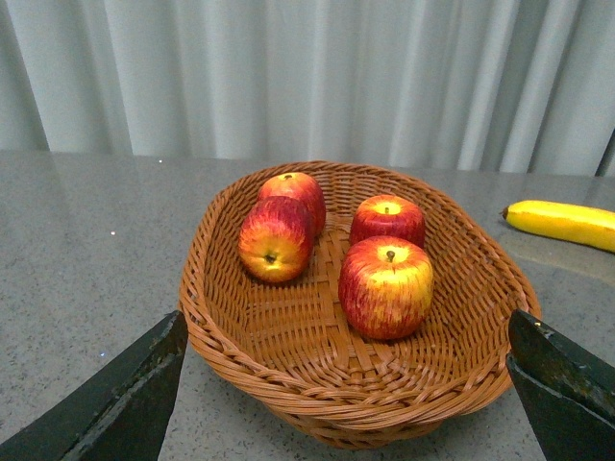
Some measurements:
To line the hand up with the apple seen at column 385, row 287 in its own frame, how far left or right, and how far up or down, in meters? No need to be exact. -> right: 0.04; down: 0.09
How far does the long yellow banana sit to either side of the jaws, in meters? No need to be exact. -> right: 0.29
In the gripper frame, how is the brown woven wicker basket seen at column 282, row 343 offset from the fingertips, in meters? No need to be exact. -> left: 0.03; down: 0.14; forward: 0.12
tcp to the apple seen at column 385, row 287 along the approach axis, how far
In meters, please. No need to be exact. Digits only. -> 0.12
